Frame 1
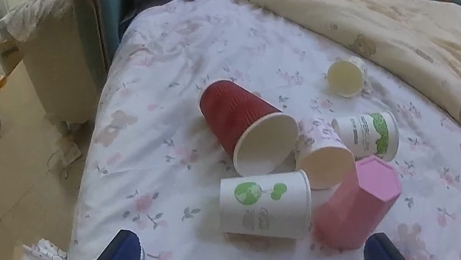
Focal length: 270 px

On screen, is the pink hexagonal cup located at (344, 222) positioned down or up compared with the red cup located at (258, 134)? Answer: Down.
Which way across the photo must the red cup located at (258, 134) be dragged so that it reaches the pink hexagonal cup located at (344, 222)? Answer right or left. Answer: Right.
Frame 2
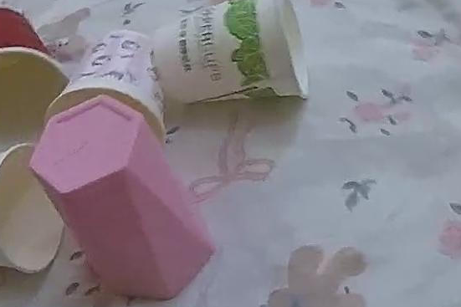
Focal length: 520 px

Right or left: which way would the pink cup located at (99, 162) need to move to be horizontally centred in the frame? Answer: Right.
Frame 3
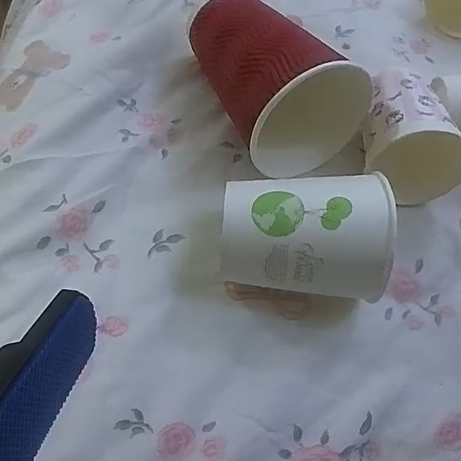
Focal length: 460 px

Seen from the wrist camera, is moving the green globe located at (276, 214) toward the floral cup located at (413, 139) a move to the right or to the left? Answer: Right.
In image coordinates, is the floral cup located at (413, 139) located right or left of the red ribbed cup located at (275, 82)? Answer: Right.
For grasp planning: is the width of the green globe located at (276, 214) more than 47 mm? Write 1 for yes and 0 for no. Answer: 0
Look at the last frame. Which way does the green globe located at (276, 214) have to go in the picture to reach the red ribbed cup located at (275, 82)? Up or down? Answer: Up.
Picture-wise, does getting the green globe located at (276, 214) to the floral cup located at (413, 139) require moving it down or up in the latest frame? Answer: Up.
